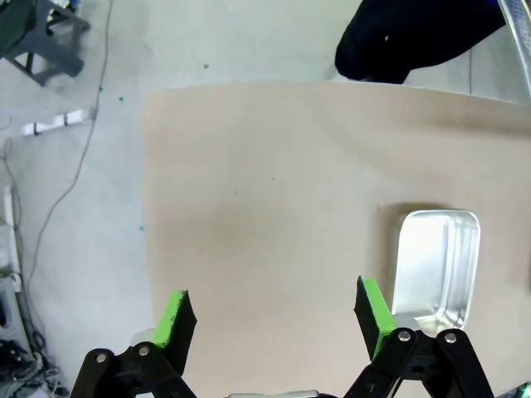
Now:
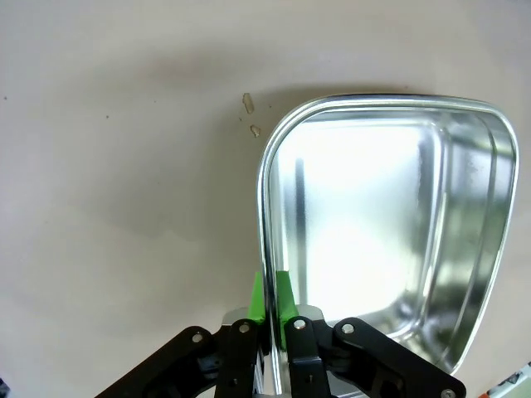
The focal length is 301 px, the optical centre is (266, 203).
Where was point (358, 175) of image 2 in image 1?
[413, 240]
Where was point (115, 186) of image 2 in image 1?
[323, 232]
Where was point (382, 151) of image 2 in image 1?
[422, 231]
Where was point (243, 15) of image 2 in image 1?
[381, 175]
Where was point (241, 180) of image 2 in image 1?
[371, 237]
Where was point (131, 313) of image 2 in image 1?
[308, 293]
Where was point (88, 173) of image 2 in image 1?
[312, 225]
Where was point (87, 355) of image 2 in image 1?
[266, 320]
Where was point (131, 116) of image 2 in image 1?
[336, 206]
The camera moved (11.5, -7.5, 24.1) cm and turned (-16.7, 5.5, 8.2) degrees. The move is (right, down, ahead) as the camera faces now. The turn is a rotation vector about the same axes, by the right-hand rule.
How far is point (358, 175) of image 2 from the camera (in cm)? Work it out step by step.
Match in image 1: (413, 240)
Lens distortion: too large to triangulate
Estimated depth ≈ 15.5 cm
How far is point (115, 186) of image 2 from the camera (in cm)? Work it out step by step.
Match in image 1: (323, 232)
Lens distortion: too large to triangulate
Estimated depth ≈ 14.7 cm
